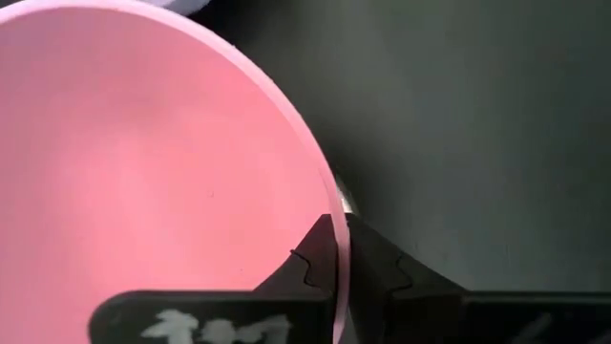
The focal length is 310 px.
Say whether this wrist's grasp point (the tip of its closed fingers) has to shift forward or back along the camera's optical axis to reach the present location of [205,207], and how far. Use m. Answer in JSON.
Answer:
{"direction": "forward", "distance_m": 0.031}

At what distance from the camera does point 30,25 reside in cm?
9.5

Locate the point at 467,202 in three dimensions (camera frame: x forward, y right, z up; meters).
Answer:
(0.304, 0.158, -0.029)

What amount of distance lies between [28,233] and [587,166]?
409mm

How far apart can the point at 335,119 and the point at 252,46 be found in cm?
12.1

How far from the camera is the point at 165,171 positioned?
0.139 m

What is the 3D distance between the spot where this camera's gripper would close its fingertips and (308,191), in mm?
17

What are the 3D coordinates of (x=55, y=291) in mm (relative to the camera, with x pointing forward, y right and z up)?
(136, -112, -53)

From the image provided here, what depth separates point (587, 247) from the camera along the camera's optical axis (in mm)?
287

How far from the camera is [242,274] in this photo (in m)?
0.140

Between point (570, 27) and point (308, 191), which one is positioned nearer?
point (308, 191)

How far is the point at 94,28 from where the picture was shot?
0.099 meters

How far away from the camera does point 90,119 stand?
0.415 ft

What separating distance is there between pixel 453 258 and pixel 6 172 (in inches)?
13.39

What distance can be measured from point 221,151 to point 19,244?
0.096 meters

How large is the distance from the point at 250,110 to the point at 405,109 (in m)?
0.229

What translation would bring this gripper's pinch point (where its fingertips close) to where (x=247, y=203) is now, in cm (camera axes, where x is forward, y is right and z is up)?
(2.4, -3.7, 0.5)

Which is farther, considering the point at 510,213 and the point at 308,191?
the point at 510,213

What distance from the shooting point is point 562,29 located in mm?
276

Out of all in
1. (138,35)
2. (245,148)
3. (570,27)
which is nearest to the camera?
(138,35)

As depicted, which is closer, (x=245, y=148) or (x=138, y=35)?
(x=138, y=35)

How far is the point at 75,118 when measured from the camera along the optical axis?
12.5 cm

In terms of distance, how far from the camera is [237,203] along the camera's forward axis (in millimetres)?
136

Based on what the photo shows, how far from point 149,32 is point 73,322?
0.128 metres

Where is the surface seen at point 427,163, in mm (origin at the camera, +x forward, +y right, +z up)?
(308, 120, 9)

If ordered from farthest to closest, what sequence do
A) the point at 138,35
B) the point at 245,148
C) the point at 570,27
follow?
the point at 570,27 → the point at 245,148 → the point at 138,35

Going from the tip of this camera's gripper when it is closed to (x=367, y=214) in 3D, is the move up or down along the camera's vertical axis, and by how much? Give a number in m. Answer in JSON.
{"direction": "down", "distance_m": 0.025}
